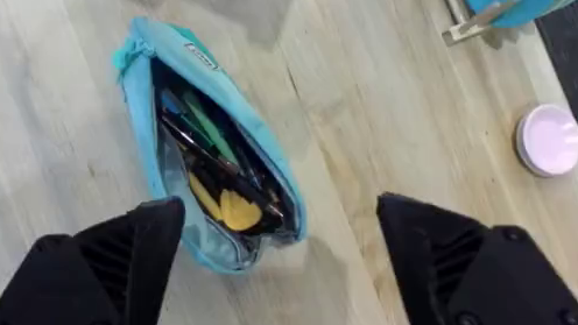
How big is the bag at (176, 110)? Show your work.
Real size ≈ 20.7 cm
Endpoints: (129, 36), (264, 246)
Size in pixels = √((264 - 129)² + (246 - 36)²) = 250 px
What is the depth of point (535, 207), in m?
0.482
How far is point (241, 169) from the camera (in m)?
0.378
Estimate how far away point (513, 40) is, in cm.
50.2
